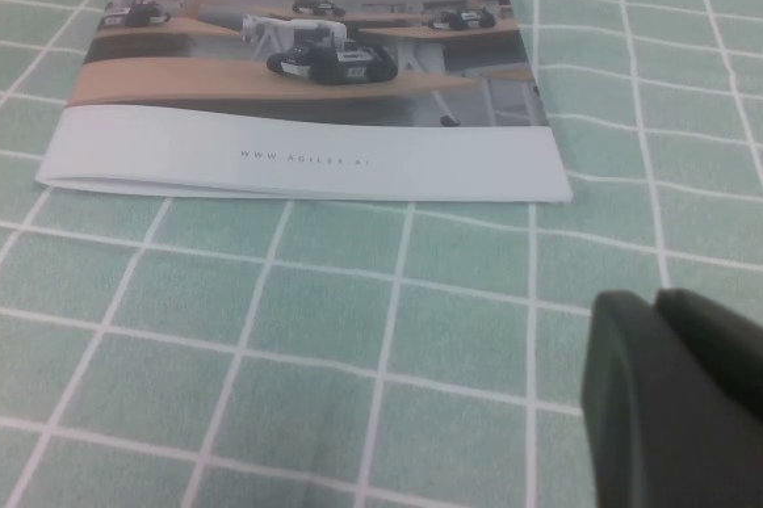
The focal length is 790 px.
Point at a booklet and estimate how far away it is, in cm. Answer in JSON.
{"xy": [288, 47], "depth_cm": 38.8}
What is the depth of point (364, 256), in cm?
29.4
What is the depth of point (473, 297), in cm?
28.1
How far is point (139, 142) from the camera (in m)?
0.329
